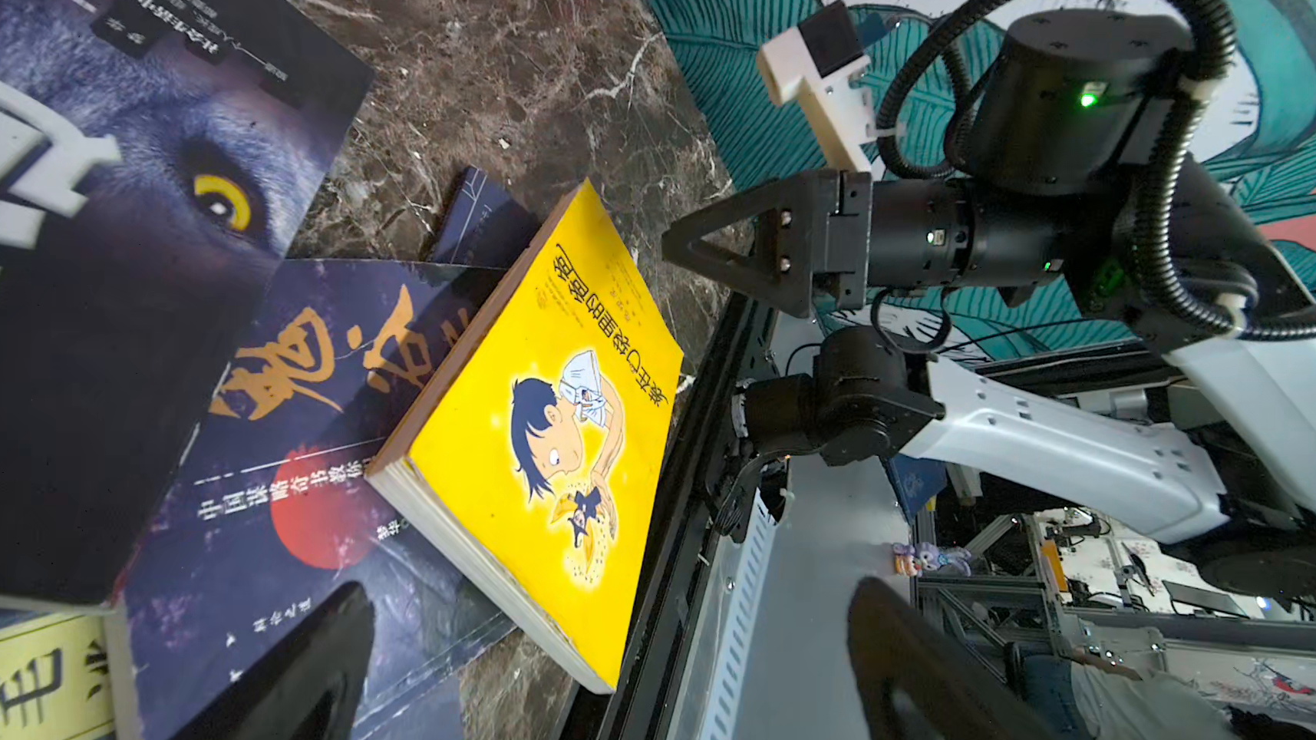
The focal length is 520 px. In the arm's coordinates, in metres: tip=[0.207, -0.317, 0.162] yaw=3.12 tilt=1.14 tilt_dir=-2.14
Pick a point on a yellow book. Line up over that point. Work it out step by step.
Yellow book: at (516, 466)
Going straight down, the gripper lands at: (324, 593)
Offset right in the image ≈ 0.058 m
Offset up in the image ≈ 0.040 m
Image right, in the arm's axes = (cos(yaw), sin(yaw)) = (cos(3.12), sin(3.12)) = (-1.000, 0.022)
Image up, in the arm's axes = (-sin(yaw), cos(yaw)) = (-0.022, -1.000)
Move = offset right * image right + offset up * image up = 0.058 * (-1.000, 0.022) + 0.040 * (-0.022, -1.000) = (-0.059, -0.039) m
Goal = tip + move = (0.207, -0.317) + (-0.059, -0.039) = (0.148, -0.356) m
Length of the move = sqrt((-0.059)^2 + (-0.039)^2) = 0.071 m
Lined up to begin with (within 0.02 m)? 0.071 >= 0.02, so no
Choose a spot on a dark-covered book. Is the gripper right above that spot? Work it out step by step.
Dark-covered book: at (122, 104)
Going straight down, the gripper lands at: (324, 593)
Offset right in the image ≈ -0.085 m
Offset up in the image ≈ 0.134 m
Image right, in the arm's axes = (cos(yaw), sin(yaw)) = (cos(3.12), sin(3.12)) = (-1.000, 0.022)
Image up, in the arm's axes = (-sin(yaw), cos(yaw)) = (-0.022, -1.000)
Move = offset right * image right + offset up * image up = -0.085 * (-1.000, 0.022) + 0.134 * (-0.022, -1.000) = (0.082, -0.136) m
Goal = tip + move = (0.207, -0.317) + (0.082, -0.136) = (0.289, -0.453) m
Length of the move = sqrt(0.082^2 + (-0.136)^2) = 0.159 m
Lined up (within 0.02 m)? 0.159 >= 0.02, so no
